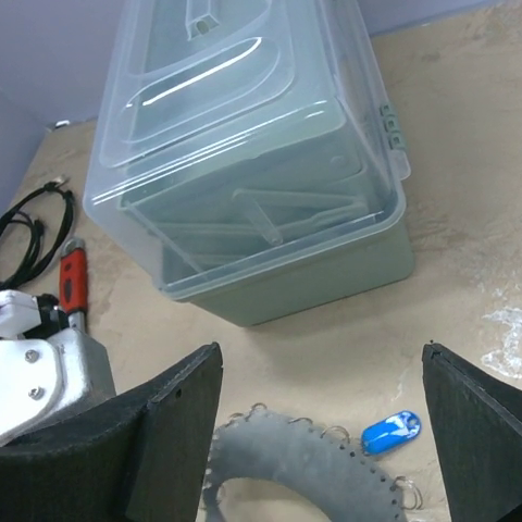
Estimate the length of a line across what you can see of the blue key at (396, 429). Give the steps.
Real size ≈ 4.8 cm
Edge pixels: (363, 446), (418, 419)
Size in pixels = √((418 - 363)² + (446 - 419)²) = 61 px
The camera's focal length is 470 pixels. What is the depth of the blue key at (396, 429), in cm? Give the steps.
Distance = focal length · real size / size in pixels = 470 · 4.8 / 61 = 37.0 cm
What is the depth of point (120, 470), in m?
0.076
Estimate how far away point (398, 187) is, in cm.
34.3
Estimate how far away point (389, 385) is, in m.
0.395
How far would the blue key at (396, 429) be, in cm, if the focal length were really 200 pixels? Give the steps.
Distance = focal length · real size / size in pixels = 200 · 4.8 / 61 = 15.7 cm
